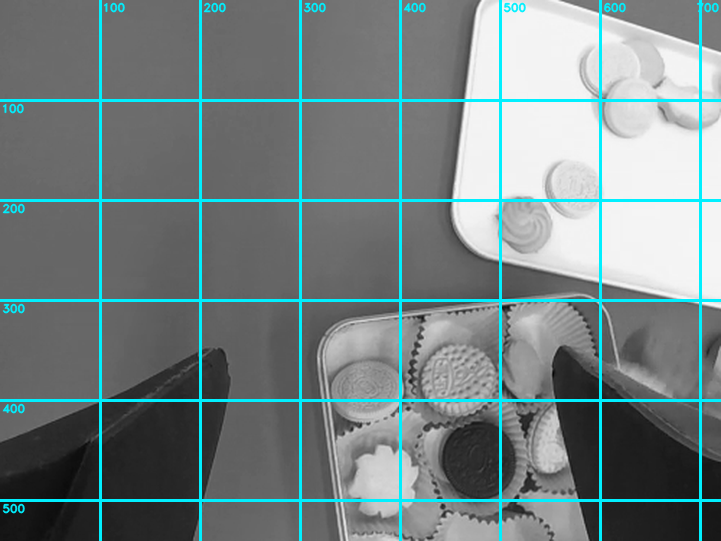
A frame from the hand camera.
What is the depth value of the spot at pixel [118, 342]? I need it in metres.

0.340

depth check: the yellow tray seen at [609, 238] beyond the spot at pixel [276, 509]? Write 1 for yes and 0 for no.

1

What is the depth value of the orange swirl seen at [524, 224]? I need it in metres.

0.393

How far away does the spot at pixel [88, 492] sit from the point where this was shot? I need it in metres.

0.084

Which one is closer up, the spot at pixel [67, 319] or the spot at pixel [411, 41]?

spot at pixel [67, 319]

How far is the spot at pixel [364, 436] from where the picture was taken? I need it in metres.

0.338

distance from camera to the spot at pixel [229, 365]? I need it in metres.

0.349

